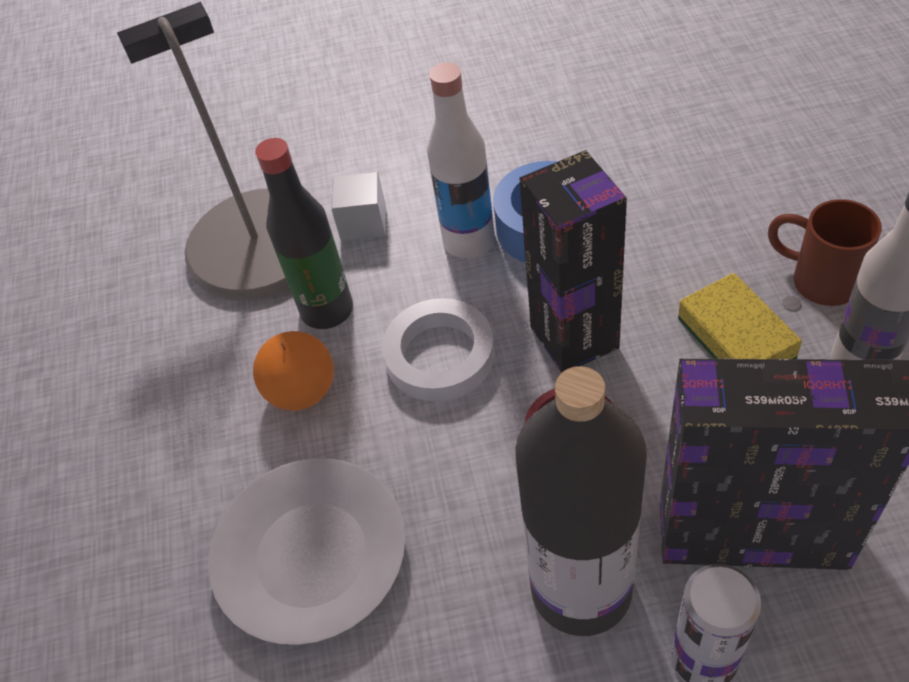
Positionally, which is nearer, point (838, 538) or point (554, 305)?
point (838, 538)

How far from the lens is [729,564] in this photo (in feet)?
2.690

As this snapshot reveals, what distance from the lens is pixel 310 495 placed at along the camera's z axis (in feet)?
2.958

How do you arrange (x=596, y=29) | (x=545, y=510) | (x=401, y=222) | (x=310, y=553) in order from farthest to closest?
(x=596, y=29), (x=401, y=222), (x=310, y=553), (x=545, y=510)

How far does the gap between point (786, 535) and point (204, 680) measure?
50.1cm

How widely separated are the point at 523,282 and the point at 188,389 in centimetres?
37.4

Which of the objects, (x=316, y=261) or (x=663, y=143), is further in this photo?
(x=663, y=143)

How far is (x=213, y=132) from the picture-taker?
0.981 meters

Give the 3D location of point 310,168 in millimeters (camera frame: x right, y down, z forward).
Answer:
(-180, -214, 1186)

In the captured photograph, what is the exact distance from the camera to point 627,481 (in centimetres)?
61.7

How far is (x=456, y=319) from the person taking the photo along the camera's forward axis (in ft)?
3.269

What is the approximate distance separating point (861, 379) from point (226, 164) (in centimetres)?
66.7

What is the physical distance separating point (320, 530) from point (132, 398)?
271 mm

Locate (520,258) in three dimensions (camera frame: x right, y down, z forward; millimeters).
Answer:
(73, -91, 1054)

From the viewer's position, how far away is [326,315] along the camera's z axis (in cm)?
101.3

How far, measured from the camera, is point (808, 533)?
761mm

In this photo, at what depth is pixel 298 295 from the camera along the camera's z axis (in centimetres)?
99.2
